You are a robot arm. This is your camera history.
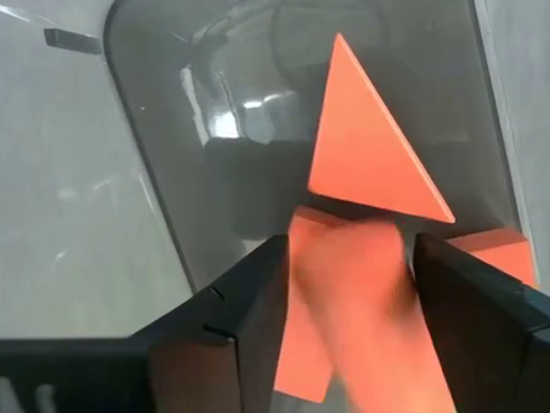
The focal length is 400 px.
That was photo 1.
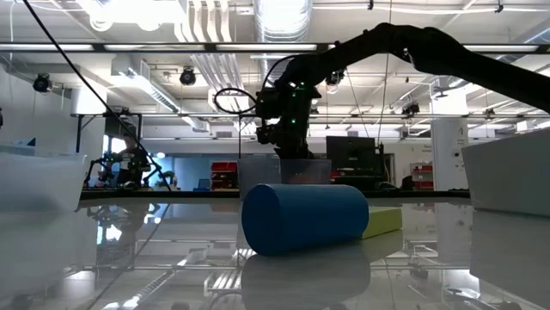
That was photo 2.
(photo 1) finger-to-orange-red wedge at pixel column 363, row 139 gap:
3 cm
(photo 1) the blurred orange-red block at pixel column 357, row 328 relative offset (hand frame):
Left 0 cm, down 2 cm, back 1 cm
